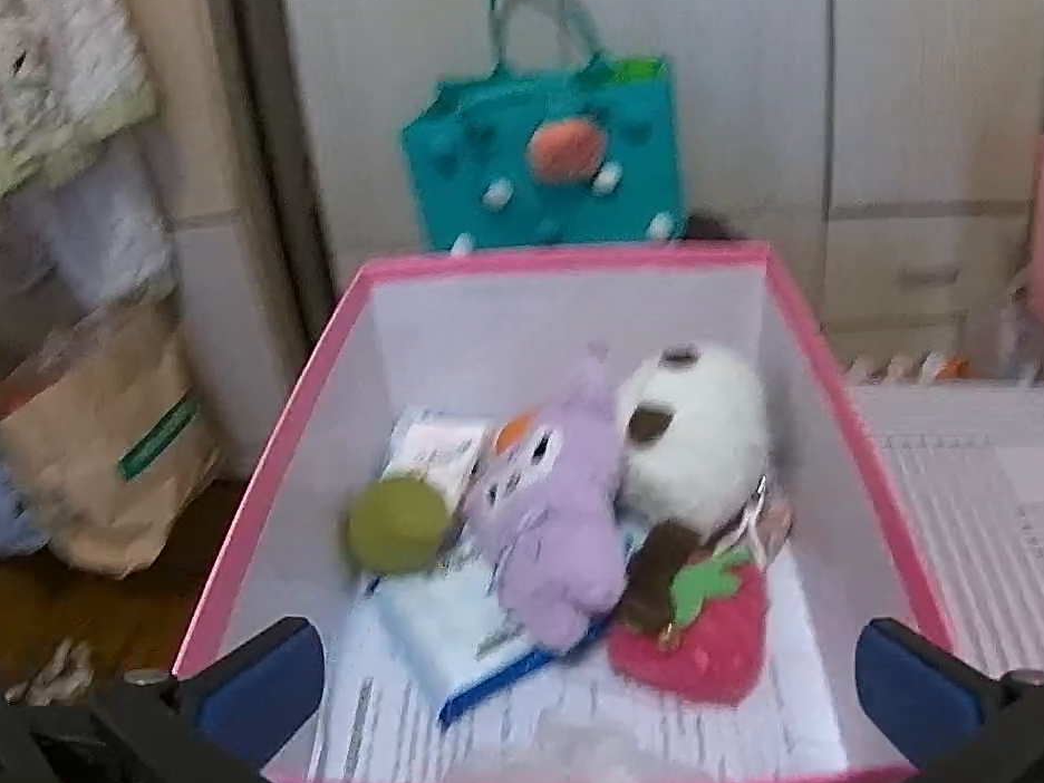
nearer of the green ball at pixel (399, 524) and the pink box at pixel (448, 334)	green ball
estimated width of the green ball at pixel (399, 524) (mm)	43
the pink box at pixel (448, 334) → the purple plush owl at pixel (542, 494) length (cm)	14
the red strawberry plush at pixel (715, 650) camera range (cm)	29
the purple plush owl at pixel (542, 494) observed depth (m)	0.31
